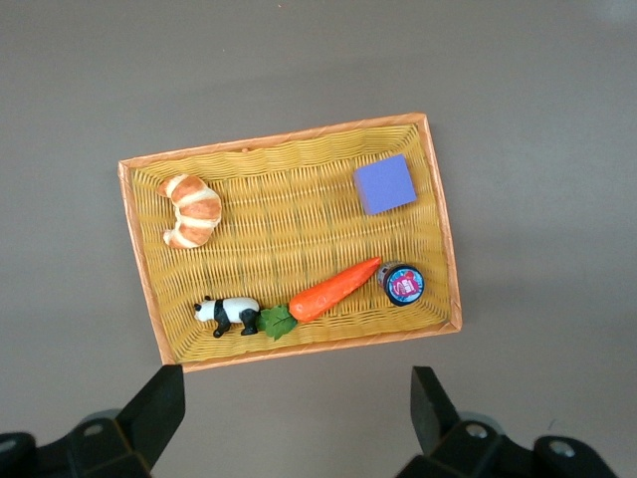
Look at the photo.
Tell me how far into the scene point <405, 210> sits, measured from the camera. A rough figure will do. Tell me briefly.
Point <405, 210> sits 54 centimeters from the camera.
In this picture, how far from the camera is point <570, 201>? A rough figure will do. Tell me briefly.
The distance between the lens and point <570, 201> is 55 centimeters.
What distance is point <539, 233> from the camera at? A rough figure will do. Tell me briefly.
Point <539, 233> lies at roughly 55 centimeters from the camera.
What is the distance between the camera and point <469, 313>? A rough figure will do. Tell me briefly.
Point <469, 313> is at a depth of 56 centimeters.
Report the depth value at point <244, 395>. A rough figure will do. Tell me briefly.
The image puts point <244, 395> at a depth of 56 centimeters.
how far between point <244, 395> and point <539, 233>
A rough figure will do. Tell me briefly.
The estimated distance from point <539, 233> to point <244, 395> is 49 centimeters.
